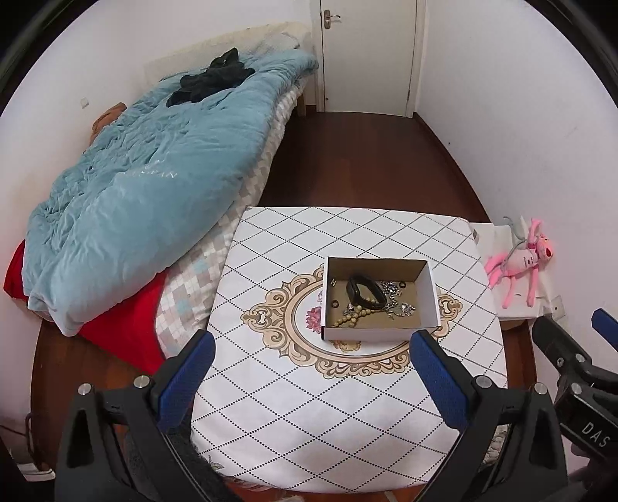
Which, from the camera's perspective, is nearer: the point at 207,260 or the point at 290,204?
the point at 207,260

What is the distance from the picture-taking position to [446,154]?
1363mm

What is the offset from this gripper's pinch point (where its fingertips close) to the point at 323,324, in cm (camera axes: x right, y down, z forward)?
(1.7, 5.0, 18.4)

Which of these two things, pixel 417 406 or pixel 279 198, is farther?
pixel 279 198

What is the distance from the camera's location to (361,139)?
5.110 ft

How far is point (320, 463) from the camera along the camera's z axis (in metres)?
0.26

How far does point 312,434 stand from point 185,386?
0.982 ft

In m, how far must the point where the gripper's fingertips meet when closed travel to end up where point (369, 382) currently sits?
0.27

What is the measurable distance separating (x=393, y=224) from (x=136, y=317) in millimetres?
558

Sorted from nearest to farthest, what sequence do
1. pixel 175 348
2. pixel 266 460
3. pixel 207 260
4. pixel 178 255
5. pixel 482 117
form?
1. pixel 266 460
2. pixel 175 348
3. pixel 178 255
4. pixel 207 260
5. pixel 482 117

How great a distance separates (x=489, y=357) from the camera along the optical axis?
320 millimetres

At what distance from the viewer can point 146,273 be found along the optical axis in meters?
0.34

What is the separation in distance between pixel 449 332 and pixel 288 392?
11.59 inches

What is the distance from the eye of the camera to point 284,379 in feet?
1.11

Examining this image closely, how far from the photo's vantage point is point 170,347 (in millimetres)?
355

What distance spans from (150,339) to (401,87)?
7.811 ft

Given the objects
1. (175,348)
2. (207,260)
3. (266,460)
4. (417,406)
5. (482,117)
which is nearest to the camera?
(266,460)

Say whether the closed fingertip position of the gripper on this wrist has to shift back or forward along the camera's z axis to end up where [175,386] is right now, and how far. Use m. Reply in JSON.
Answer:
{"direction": "back", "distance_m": 0.063}

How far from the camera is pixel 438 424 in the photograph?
10.73 inches

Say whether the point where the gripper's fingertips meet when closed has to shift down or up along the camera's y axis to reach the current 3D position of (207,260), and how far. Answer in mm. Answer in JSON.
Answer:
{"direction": "up", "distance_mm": 38}

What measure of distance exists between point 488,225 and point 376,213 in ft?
2.07

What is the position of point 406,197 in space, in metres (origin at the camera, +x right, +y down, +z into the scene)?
(0.525, -0.355, 1.200)

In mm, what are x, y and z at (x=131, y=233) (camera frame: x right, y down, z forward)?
(-312, -50, 325)

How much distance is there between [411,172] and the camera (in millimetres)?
1327

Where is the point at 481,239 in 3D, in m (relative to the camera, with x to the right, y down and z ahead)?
(0.672, -0.090, 0.752)

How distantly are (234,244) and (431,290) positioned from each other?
395 mm

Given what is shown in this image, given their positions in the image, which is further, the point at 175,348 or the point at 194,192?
the point at 194,192
